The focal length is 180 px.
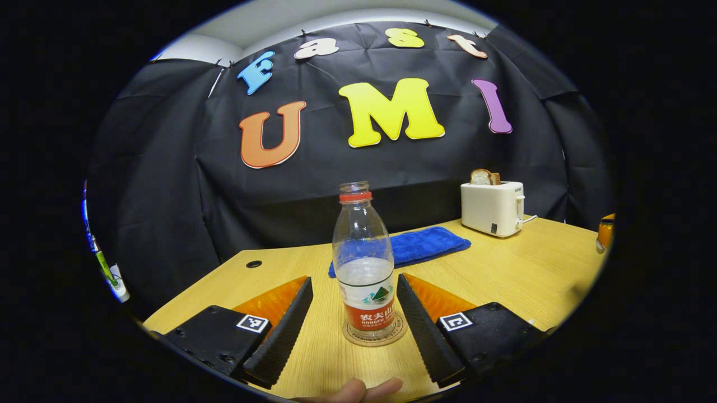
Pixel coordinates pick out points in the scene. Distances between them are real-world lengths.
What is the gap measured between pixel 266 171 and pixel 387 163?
41.1 cm

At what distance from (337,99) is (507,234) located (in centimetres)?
72.8

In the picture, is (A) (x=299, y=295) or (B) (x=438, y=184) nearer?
(A) (x=299, y=295)

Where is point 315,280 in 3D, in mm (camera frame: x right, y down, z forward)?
(-90, 184, 338)

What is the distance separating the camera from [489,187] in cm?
38.0

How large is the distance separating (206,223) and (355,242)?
0.736 m

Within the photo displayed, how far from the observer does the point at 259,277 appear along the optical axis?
347 millimetres

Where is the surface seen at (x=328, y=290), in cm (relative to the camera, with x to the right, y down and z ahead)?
(-5.5, 18.5, 29.5)

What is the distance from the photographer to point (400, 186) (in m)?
0.542

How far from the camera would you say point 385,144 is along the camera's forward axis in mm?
537

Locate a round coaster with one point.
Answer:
(375,338)

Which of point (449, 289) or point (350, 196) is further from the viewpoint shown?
point (449, 289)

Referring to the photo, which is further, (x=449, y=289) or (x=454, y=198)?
(x=454, y=198)

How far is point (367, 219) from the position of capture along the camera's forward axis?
5.76 inches

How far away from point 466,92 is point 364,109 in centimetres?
43.5

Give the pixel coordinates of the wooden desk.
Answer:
(521, 274)

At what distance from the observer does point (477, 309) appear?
2.57 inches

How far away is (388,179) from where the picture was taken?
543mm

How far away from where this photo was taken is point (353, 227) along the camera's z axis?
5.72 inches
